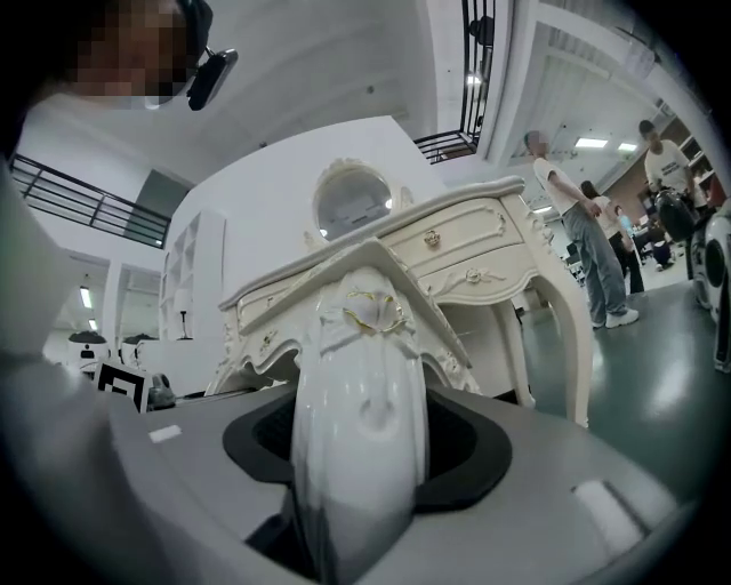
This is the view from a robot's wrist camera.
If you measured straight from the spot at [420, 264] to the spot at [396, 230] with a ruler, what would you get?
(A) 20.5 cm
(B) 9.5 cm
B
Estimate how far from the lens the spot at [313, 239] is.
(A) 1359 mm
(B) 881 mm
B
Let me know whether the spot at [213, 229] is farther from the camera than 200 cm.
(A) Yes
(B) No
B
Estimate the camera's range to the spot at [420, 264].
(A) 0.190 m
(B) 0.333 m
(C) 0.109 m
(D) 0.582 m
B
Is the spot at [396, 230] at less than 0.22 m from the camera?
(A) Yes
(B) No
B
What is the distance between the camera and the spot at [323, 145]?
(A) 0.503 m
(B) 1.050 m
B
